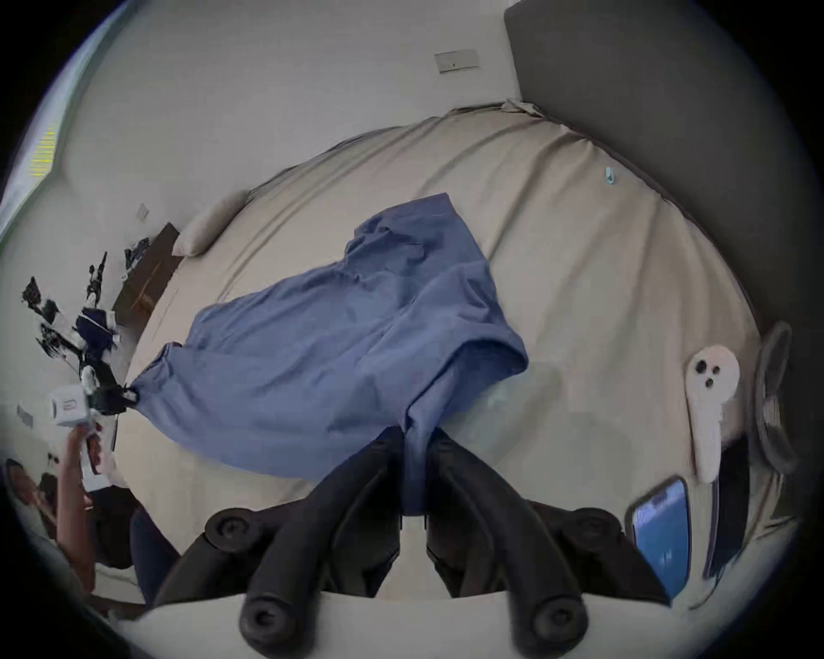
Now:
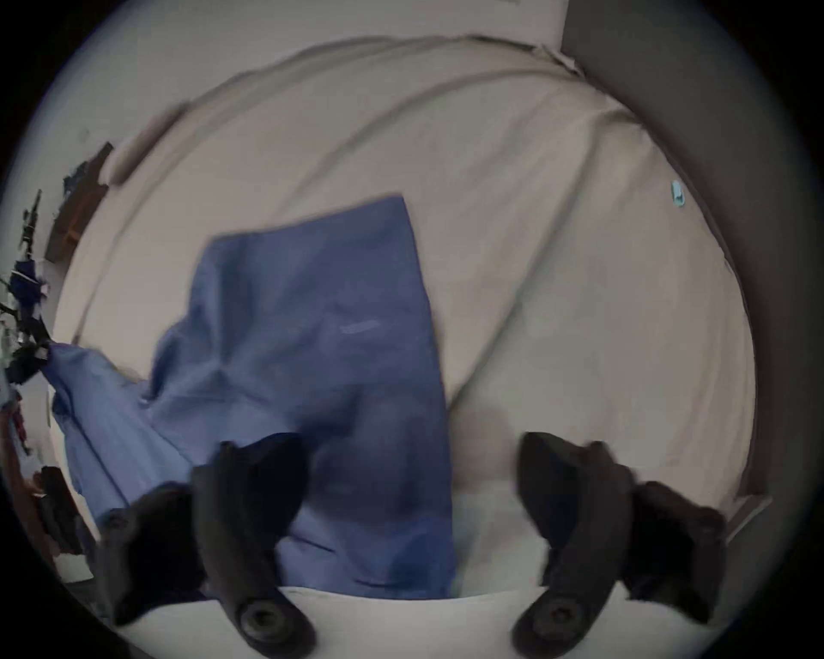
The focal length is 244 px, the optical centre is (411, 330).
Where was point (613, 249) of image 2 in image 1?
[547, 220]
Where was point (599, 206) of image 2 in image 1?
[538, 204]
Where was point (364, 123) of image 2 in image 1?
[415, 198]
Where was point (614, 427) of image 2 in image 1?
[565, 282]
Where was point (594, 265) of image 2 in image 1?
[535, 228]
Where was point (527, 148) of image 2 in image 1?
[497, 191]
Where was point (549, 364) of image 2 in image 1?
[518, 264]
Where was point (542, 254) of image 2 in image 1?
[507, 231]
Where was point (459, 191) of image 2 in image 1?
[468, 219]
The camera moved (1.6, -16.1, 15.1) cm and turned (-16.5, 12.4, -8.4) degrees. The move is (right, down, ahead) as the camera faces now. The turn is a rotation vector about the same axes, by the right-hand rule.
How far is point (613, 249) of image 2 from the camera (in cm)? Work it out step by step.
In image 1: (547, 220)
Lens distortion: too large to triangulate
Depth by eye: about 13.2 cm
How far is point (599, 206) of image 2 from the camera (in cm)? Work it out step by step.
In image 1: (538, 204)
Lens distortion: too large to triangulate
Depth by eye: about 14.2 cm
